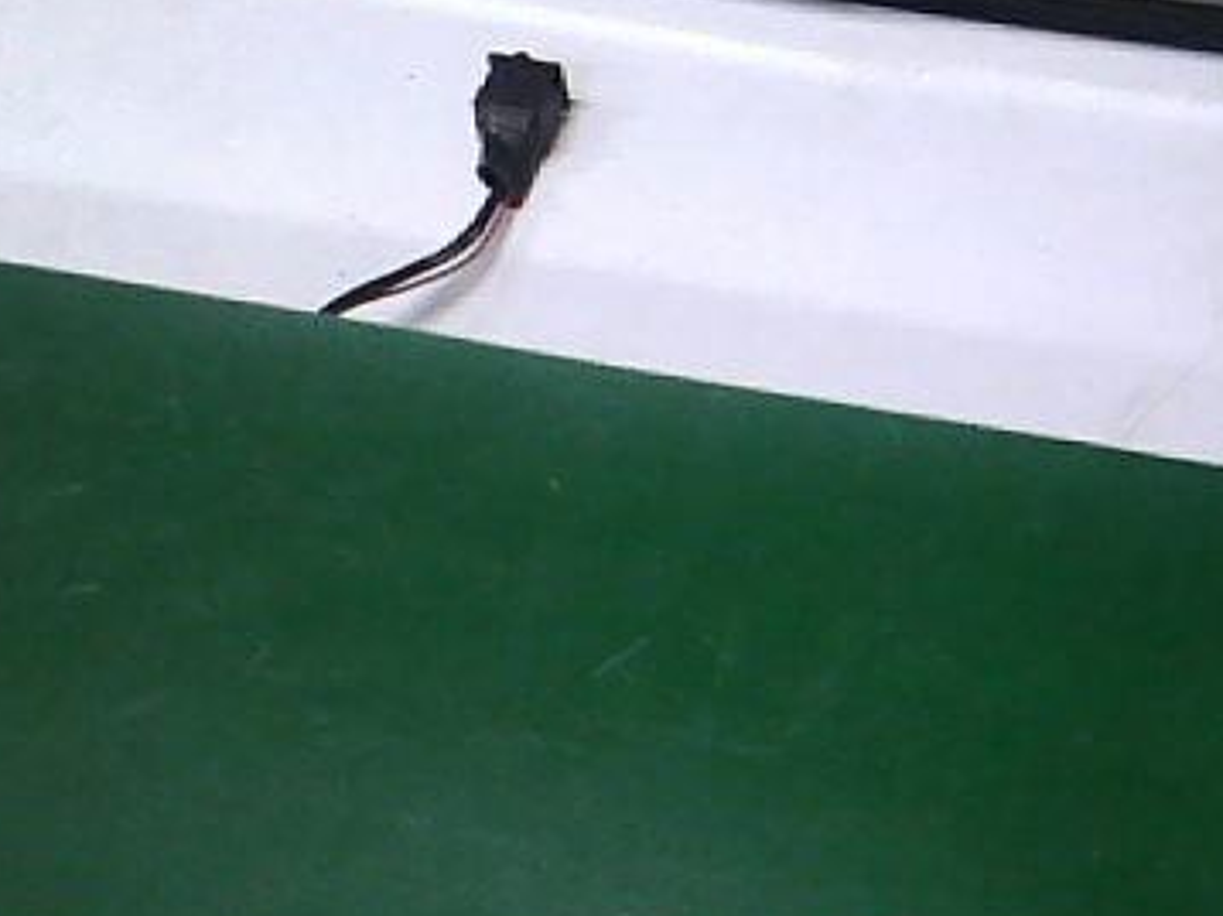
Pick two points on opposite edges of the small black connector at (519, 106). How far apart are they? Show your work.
True span ≈ 3.8 cm
Edge pixels: (490, 188), (537, 60)
Apparent span = √((537 − 490)² + (188 − 60)²) = 136 px
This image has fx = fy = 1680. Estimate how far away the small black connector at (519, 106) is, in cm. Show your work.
Depth = focal length × true span / apparent span = 1680 × 3.8 / 136 = 46.9 cm
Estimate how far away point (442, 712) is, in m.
0.309
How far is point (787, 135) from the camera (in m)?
0.455
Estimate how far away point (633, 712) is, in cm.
30.7
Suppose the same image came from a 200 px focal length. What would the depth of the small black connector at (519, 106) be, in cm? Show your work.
Depth = focal length × true span / apparent span = 200 × 3.8 / 136 = 5.6 cm
